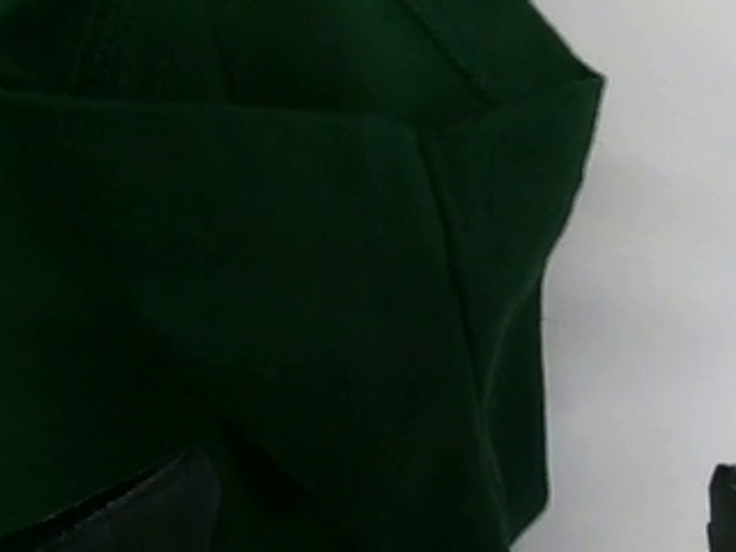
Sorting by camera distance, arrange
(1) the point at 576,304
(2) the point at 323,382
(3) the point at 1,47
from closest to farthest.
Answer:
1. (3) the point at 1,47
2. (2) the point at 323,382
3. (1) the point at 576,304

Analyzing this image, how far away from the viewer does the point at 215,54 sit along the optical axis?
0.180 m

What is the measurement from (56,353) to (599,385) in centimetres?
12.9

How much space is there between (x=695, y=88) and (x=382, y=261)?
0.104 metres

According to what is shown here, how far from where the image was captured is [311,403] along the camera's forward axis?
18.5 centimetres

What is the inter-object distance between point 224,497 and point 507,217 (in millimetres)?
83

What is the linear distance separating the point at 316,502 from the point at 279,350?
0.036 meters

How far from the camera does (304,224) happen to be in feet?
0.587

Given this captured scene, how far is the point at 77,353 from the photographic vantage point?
0.574 ft

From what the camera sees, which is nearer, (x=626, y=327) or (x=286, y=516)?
(x=286, y=516)

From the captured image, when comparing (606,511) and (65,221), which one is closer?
(65,221)

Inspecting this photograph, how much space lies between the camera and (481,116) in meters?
0.197

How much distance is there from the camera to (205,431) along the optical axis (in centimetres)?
18.5

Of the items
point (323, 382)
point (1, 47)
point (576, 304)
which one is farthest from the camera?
point (576, 304)

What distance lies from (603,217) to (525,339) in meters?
0.041

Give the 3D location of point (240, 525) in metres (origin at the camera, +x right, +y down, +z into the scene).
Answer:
(-0.026, 0.052, 0.188)

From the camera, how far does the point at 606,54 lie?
0.709 feet

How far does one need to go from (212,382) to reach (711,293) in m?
0.139

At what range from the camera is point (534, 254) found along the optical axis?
194mm

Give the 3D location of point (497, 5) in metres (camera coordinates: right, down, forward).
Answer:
(0.029, -0.059, 0.201)

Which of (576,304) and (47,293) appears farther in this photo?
(576,304)

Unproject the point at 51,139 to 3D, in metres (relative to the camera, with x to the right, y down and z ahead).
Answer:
(-0.054, -0.023, 0.167)

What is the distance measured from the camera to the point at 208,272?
176 mm
